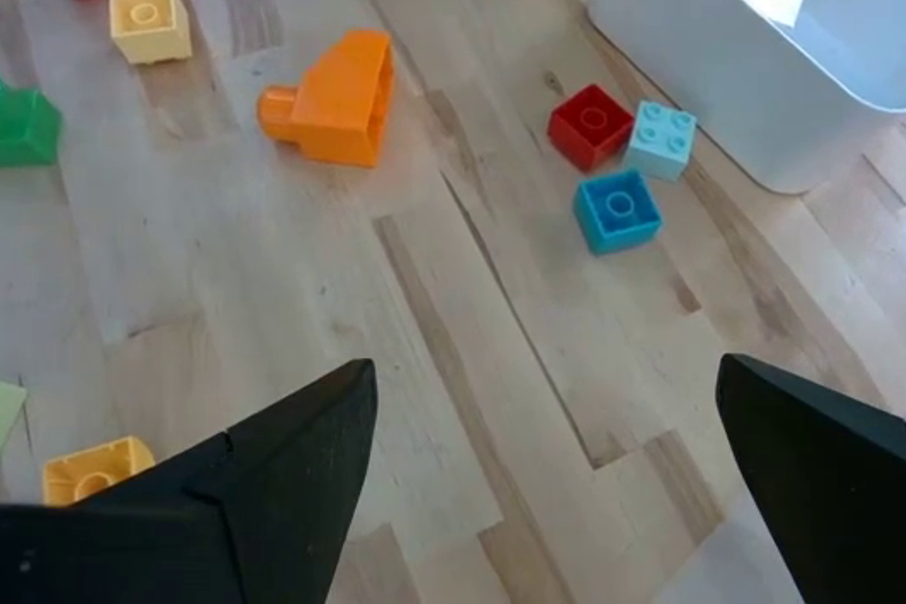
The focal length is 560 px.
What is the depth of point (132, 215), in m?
0.27
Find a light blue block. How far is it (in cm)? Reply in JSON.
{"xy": [659, 145], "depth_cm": 28.7}
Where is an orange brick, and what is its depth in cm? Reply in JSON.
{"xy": [326, 115], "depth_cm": 26.5}
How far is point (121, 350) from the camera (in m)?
0.25
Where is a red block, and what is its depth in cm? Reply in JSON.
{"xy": [591, 123], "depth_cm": 29.6}
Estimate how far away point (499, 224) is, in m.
0.28
